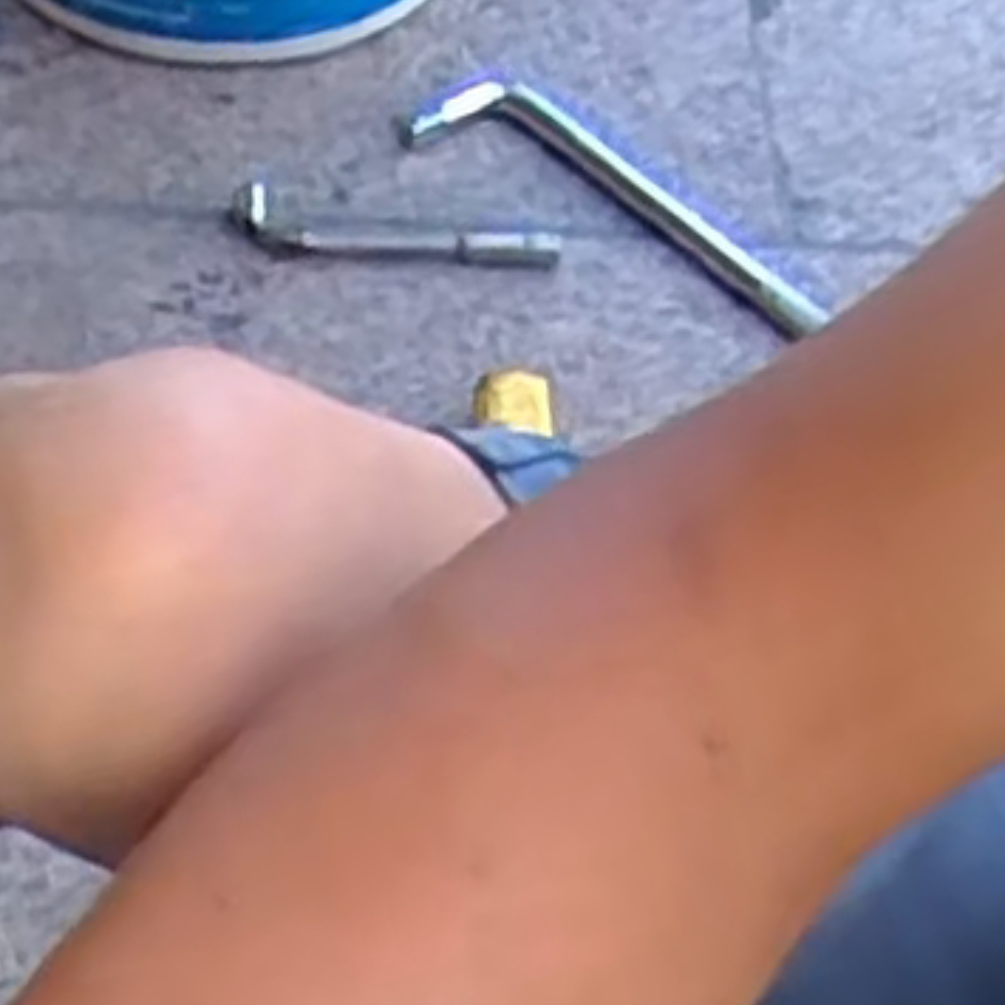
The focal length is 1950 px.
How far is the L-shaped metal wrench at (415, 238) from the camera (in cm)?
83.5
